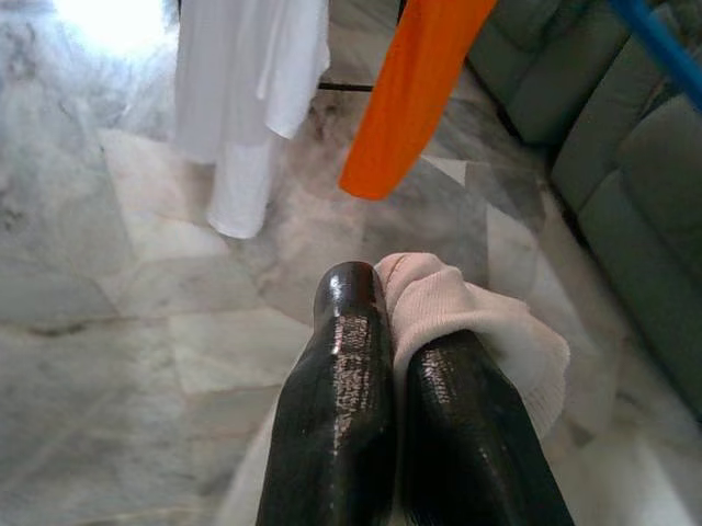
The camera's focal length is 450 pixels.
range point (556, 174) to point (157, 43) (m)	1.109
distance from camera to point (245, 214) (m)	0.833
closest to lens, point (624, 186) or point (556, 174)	point (624, 186)
